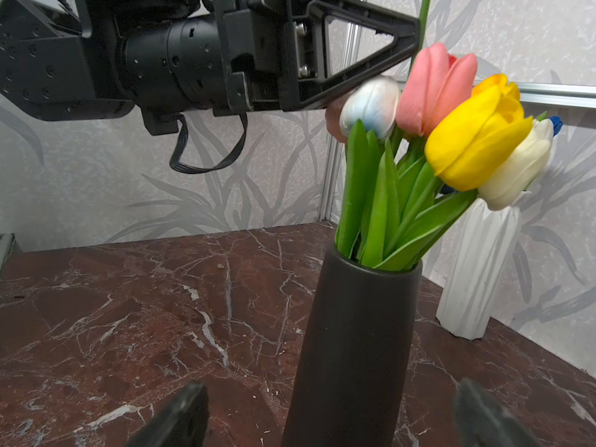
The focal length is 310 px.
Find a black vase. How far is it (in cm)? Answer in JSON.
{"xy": [337, 437], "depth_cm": 22.3}
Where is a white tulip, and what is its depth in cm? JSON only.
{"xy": [525, 164], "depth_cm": 15.8}
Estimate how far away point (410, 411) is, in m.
0.365
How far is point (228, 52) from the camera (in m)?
0.163
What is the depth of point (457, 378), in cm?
42.8
